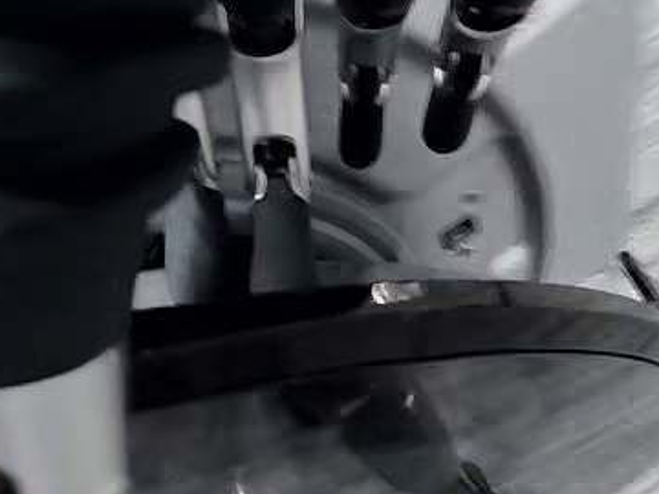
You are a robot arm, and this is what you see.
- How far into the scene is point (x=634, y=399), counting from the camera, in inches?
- 8.0 inches
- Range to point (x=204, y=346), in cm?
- 11.1 centimetres
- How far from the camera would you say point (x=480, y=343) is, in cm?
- 13.9 centimetres
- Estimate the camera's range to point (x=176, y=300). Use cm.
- 13.9 centimetres
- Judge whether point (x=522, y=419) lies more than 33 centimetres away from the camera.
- nope
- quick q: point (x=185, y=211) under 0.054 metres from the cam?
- nope
